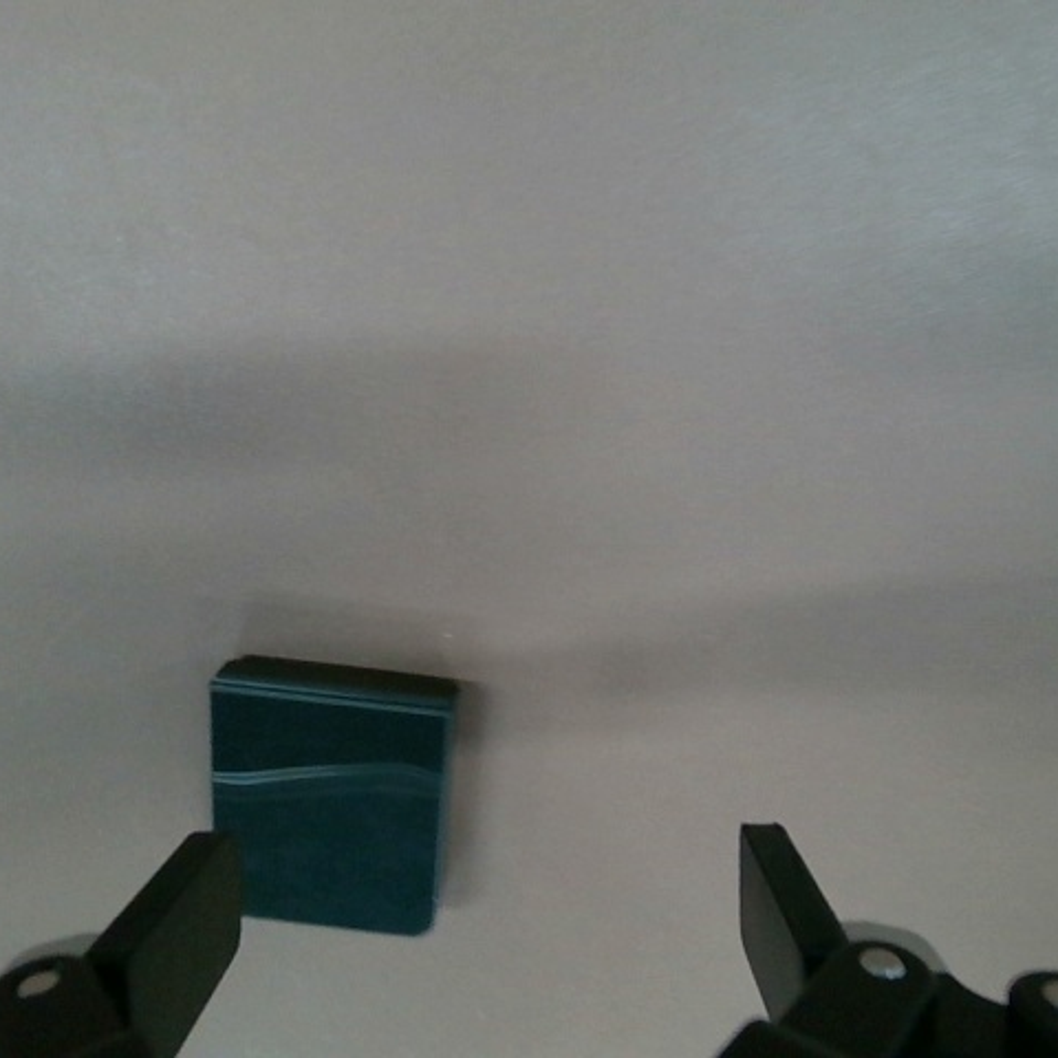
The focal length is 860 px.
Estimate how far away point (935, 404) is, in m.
0.226
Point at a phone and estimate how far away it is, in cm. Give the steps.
Pixel: (333, 796)
Endpoints: (211, 784), (444, 806)
Span in pixels = sqrt((444 - 211)^2 + (806 - 784)^2) = 234 px
Real span ≈ 6.9 cm
Distance from the camera = focal length * real span / span in pixels = 860 * 6.9 / 234 = 25.4 cm
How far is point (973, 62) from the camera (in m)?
0.204
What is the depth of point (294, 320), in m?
0.230
